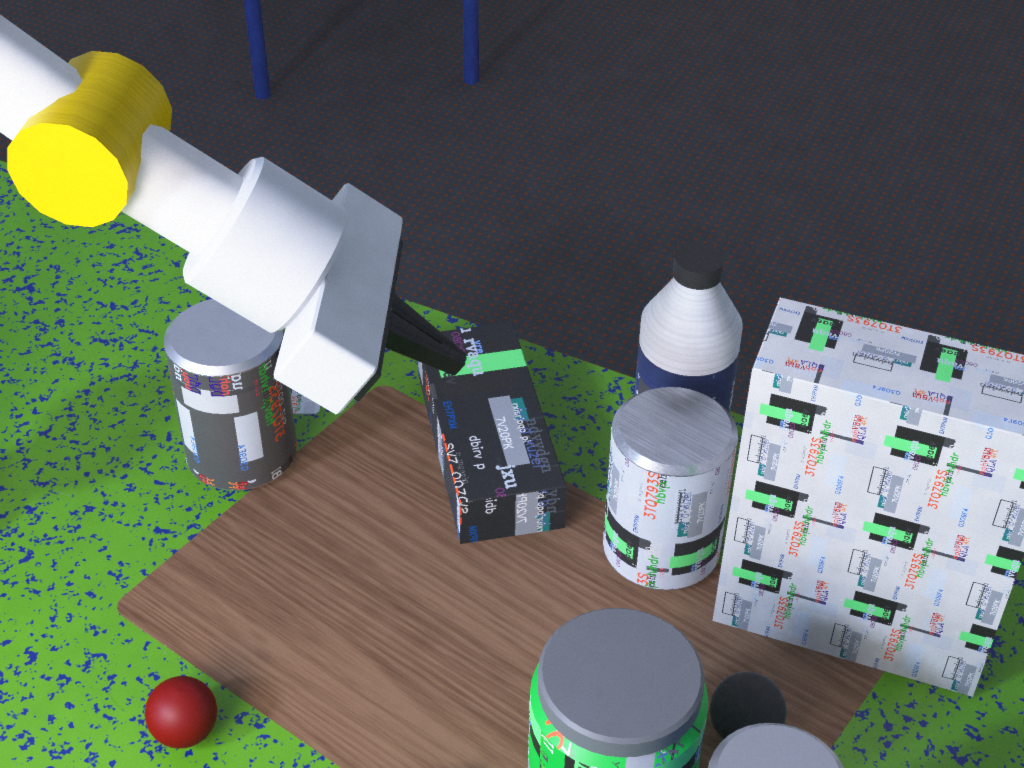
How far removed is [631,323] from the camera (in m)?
2.327

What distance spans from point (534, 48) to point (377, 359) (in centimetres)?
227.1

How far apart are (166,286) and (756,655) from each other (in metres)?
0.532

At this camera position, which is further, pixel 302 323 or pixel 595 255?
pixel 595 255

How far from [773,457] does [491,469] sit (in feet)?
0.690

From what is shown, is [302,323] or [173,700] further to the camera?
[173,700]

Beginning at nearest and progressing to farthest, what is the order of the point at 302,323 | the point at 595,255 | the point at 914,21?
1. the point at 302,323
2. the point at 595,255
3. the point at 914,21

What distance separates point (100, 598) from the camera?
37.12 inches

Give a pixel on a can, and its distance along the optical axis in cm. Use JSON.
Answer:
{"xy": [229, 397], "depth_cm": 94.8}

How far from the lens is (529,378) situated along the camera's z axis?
40.66 inches

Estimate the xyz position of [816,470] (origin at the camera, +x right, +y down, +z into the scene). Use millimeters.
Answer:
(163, 46, 822)

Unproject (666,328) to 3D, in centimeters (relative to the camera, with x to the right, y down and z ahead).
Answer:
(9.4, -3.4, 93.8)

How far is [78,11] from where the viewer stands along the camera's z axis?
2993mm

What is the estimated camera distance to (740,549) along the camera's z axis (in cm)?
88.4

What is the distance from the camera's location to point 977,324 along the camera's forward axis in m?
2.334

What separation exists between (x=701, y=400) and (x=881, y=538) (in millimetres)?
140

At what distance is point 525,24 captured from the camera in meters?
2.974

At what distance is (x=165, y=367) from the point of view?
1.097 metres
